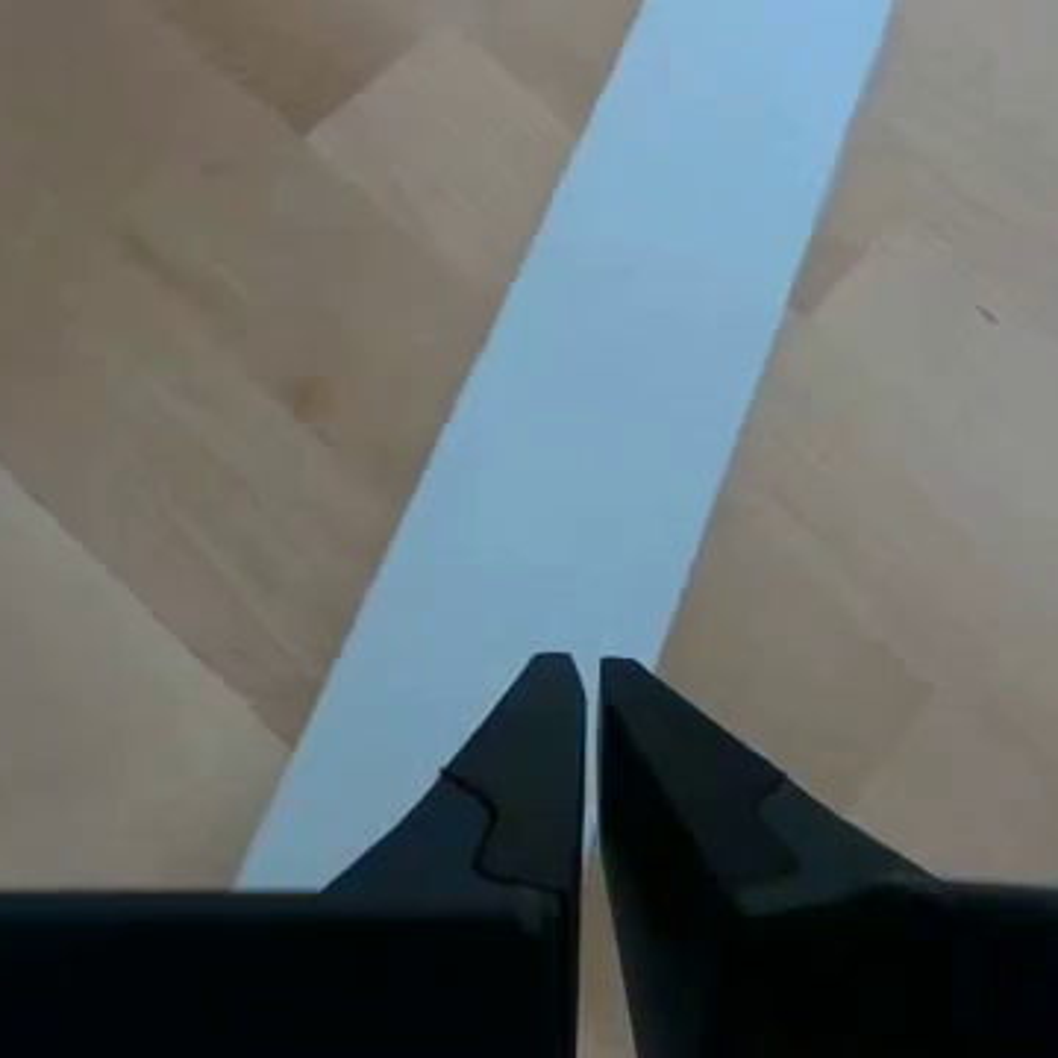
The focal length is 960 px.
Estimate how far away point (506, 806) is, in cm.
6.9
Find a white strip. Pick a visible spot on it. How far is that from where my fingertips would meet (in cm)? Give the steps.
Where the fingertips would meet: pixel (580, 695), depth ~ 10.9 cm
White strip: pixel (545, 548), depth ~ 18.2 cm
Ahead = object depth - fingertip depth = 18.2 - 10.9 = 7.3 cm
Right of the fingertips ~ 0.0 cm
Down from the fingertips ~ -1.5 cm
Total distance = sqrt(ahead**2 + right**2 + down**2) = sqrt(7.3**2 + 0.0**2 + (-1.5)**2) = 7.5 cm
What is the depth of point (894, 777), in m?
0.179
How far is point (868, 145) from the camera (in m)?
0.220
